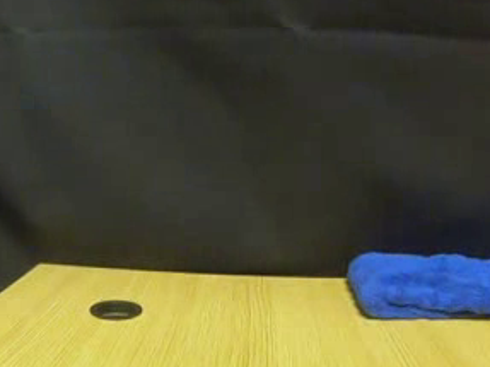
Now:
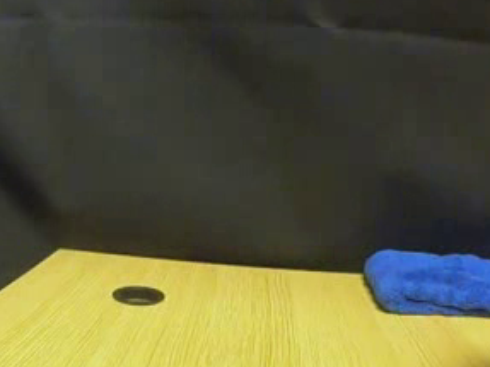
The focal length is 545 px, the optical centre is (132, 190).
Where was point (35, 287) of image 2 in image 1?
[13, 303]
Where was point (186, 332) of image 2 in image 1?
[164, 345]
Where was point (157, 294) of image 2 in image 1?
[136, 307]
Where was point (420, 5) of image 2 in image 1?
[393, 3]
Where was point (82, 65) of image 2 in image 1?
[51, 78]
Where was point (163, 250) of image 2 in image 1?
[143, 261]
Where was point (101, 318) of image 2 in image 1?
[78, 333]
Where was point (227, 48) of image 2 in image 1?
[196, 55]
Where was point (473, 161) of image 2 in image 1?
[454, 160]
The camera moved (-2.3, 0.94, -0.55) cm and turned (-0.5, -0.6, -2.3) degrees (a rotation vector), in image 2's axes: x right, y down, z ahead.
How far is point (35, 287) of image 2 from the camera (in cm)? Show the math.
Same point in image 1: (13, 303)
Lens distortion: too large to triangulate
Depth ≈ 61.2 cm
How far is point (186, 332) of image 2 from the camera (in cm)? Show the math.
Same point in image 1: (164, 345)
Lens distortion: too large to triangulate
Depth ≈ 50.3 cm
